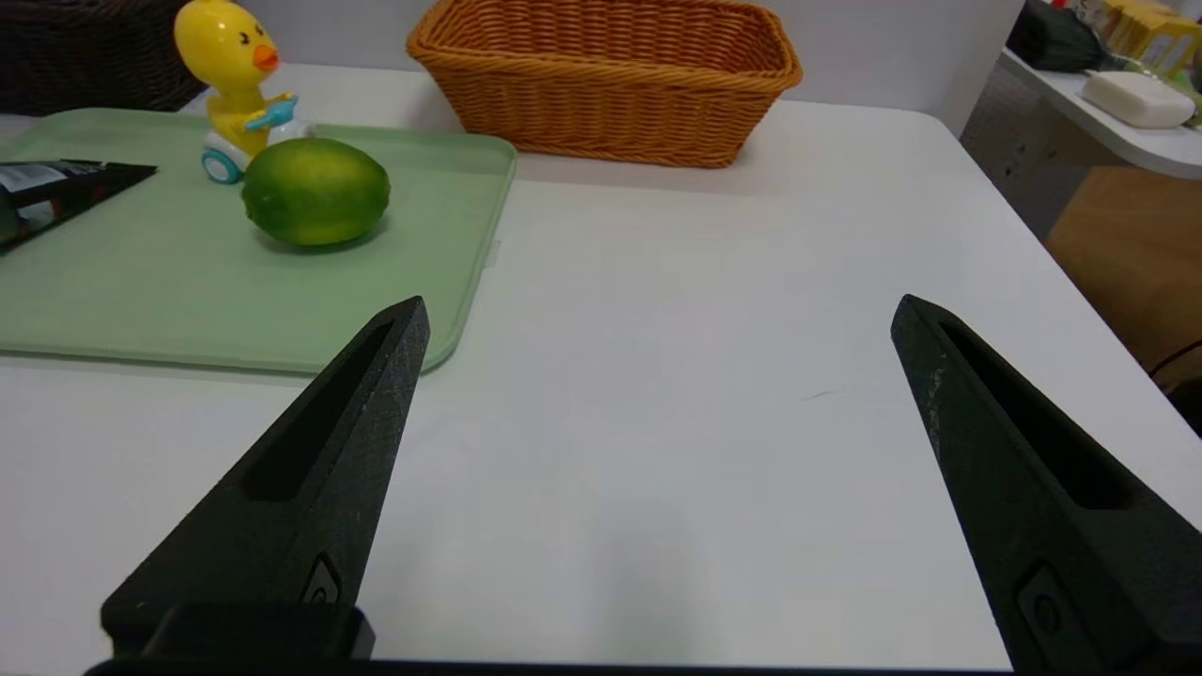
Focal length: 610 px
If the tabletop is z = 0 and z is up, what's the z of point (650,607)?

0 millimetres

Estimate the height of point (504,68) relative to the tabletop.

82 millimetres

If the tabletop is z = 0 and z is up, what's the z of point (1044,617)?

165 millimetres

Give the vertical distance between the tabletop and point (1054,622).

166 millimetres

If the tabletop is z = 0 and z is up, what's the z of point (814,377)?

0 millimetres

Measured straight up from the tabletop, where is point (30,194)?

28 millimetres

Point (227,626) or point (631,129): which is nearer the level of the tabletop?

Point (631,129)

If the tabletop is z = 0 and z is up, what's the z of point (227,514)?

173 millimetres

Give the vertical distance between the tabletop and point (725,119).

50 millimetres

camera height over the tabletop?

237 millimetres

